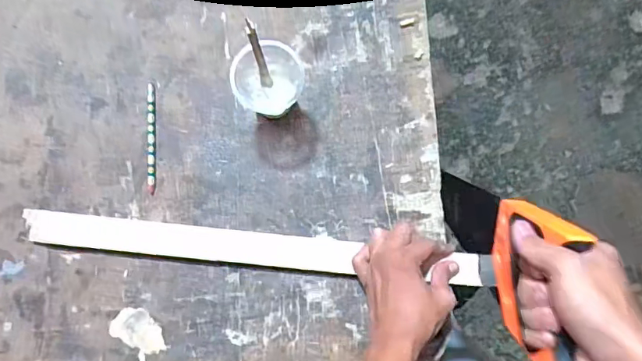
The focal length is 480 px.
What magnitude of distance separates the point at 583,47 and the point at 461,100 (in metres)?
0.37

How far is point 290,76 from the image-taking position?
1.718 feet

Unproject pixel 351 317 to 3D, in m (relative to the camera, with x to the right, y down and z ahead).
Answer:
(0.035, 0.156, 0.540)

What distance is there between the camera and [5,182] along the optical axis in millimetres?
534

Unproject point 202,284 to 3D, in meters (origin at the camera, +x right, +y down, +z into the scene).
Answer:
(-0.134, 0.118, 0.537)

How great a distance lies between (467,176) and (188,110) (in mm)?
953

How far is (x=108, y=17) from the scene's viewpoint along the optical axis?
21.59 inches

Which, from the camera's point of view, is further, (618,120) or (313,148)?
(618,120)

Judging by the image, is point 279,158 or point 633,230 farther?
point 633,230

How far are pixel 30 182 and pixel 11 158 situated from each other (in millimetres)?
34

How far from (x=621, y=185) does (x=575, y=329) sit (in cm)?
120.5

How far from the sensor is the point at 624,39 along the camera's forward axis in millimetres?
1339

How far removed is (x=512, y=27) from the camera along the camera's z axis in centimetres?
132.8

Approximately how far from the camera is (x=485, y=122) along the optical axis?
51.93 inches

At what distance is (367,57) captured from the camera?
0.56 metres

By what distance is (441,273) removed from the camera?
0.51 metres

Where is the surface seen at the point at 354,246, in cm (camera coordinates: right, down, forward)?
(3.8, 7.5, 54.1)

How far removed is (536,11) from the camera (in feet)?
4.37

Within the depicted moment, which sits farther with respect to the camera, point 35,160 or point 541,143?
point 541,143

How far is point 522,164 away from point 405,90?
2.902 feet

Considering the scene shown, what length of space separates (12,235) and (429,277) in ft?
1.53
